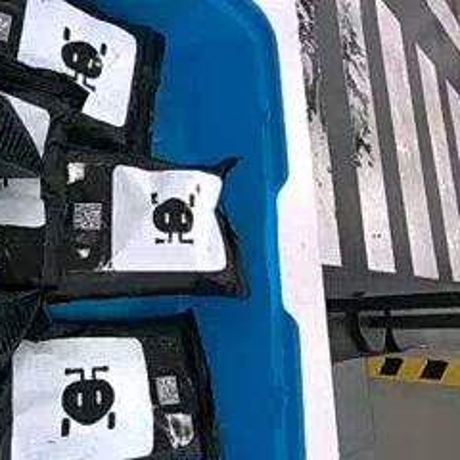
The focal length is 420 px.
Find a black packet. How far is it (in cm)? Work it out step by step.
Position in the image: (142, 236)
Edge pixels: (145, 160), (145, 294)
Apparent size = 294 - 160 = 134 px
Physical size ~ 7.1 cm
Distance from the camera = focal length * physical size / apparent size = 420 * 7.1 / 134 = 22.3 cm
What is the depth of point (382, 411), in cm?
199.4
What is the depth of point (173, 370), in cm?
22.4
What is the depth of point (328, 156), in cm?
206.7
